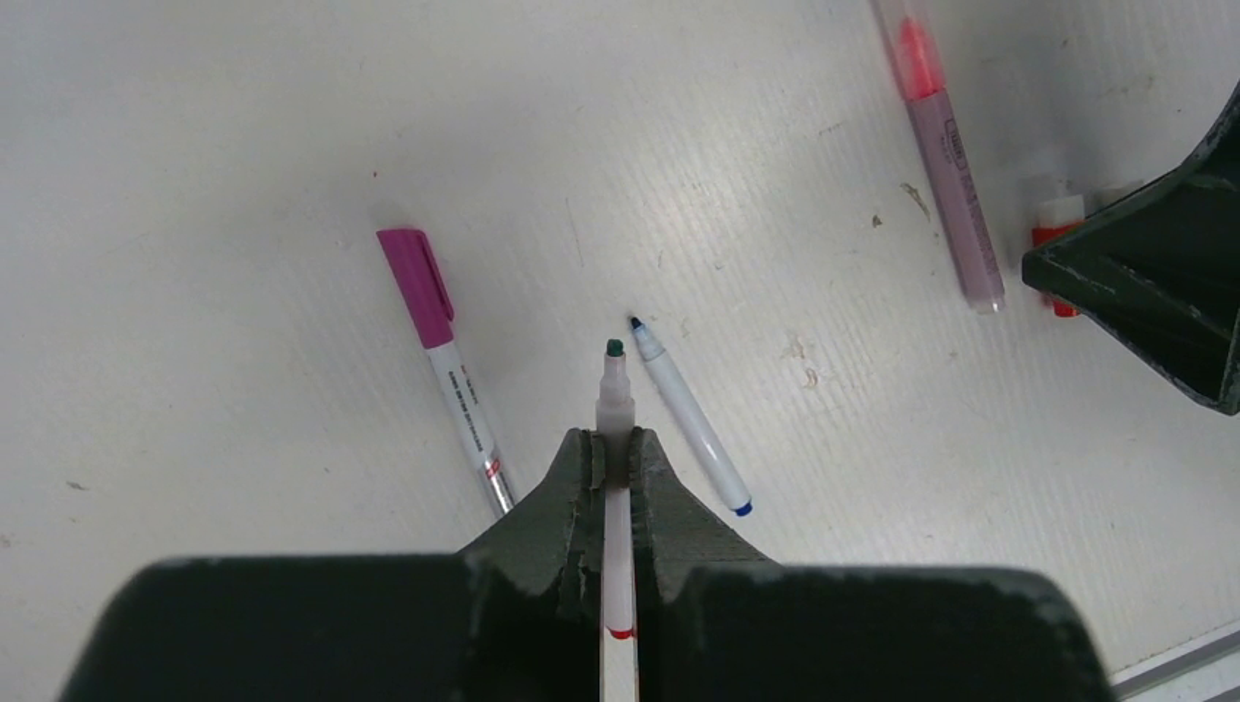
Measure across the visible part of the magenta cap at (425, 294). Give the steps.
Actual size ≈ 4.0 cm
Endpoints: (399, 229), (445, 342)
Size in the image = √((445 - 399)² + (342 - 229)²) = 122 px
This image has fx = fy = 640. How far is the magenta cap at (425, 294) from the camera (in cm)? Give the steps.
Depth = focal length · actual size / size in the image = 640 · 4.0 / 122 = 21.0 cm
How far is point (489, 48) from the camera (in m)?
0.204
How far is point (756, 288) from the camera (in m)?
0.229
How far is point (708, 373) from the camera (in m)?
0.235
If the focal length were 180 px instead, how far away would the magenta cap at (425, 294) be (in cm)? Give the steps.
Depth = focal length · actual size / size in the image = 180 · 4.0 / 122 = 5.9 cm
